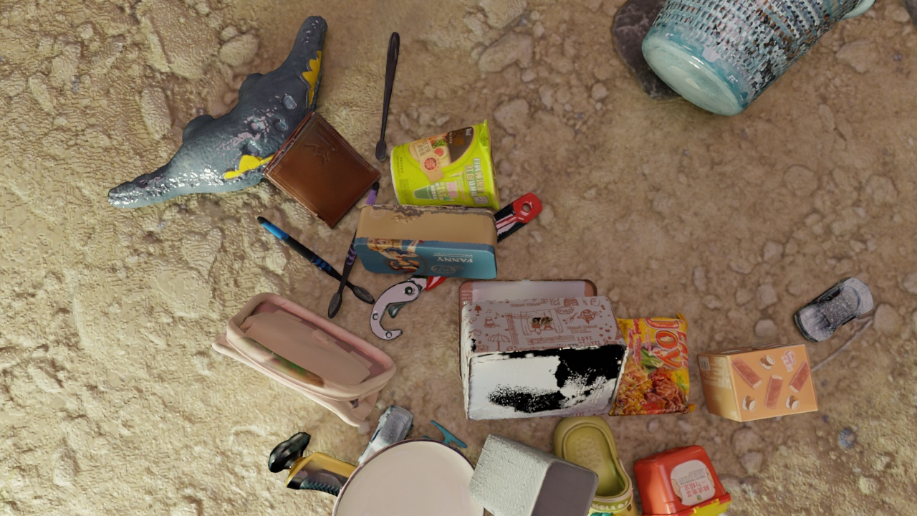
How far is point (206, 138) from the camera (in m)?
0.78
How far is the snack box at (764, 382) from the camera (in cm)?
78.9
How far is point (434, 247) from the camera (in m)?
0.77
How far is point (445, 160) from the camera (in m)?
0.76
